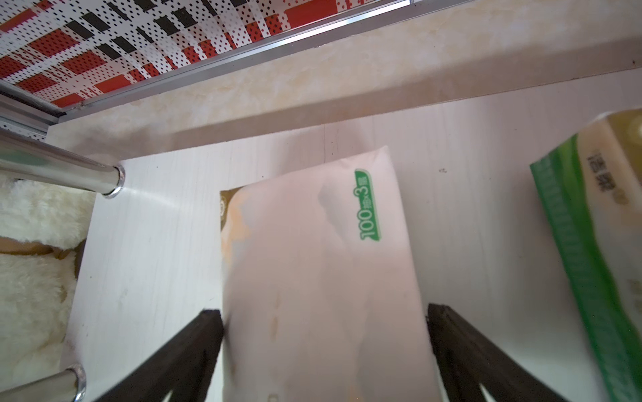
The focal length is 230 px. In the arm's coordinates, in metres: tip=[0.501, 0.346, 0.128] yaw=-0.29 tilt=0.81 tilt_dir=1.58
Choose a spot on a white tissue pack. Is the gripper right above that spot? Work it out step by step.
White tissue pack: at (312, 261)
Spot straight below the gripper: (323, 326)
Offset right in the picture ≈ 0.001 m
Offset up in the picture ≈ 0.024 m
Picture right, in the arm's axes = (cos(yaw), sin(yaw)) = (cos(-0.29), sin(-0.29)) = (0.958, -0.286)
Picture up, in the arm's axes = (-sin(yaw), cos(yaw)) = (0.286, 0.958)
Move = offset right * picture right + offset up * picture up = 0.001 * (0.958, -0.286) + 0.024 * (0.286, 0.958) = (0.008, 0.023) m
Goal = tip + move = (0.501, 0.346) + (0.008, 0.023) = (0.509, 0.369) m
Distance to move = sqrt(0.008^2 + 0.023^2) = 0.024 m
Lined up (within 0.02 m)? 0.024 >= 0.02, so no
